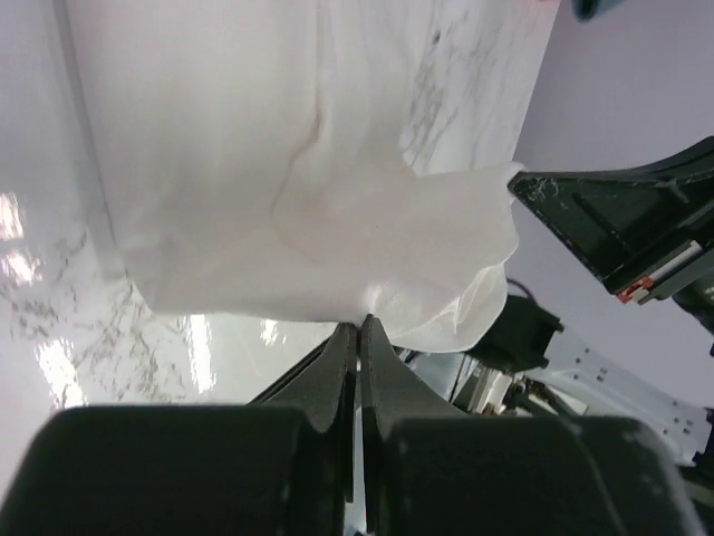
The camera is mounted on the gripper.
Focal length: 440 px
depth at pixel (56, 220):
15 centimeters.
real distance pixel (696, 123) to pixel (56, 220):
74 centimeters.
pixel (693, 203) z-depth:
24 centimeters.
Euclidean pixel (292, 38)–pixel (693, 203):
23 centimeters.
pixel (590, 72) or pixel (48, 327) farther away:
Pixel (590, 72).
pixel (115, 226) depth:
17 centimeters.
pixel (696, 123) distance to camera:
59 centimeters.
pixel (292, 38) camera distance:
21 centimeters.
